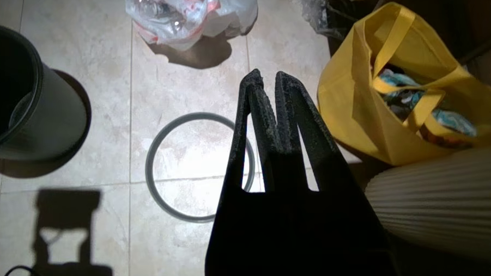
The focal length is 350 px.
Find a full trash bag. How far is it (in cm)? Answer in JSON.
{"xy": [189, 10], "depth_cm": 72.6}
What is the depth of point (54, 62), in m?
0.917
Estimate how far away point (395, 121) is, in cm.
54.4
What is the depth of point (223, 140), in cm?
85.4
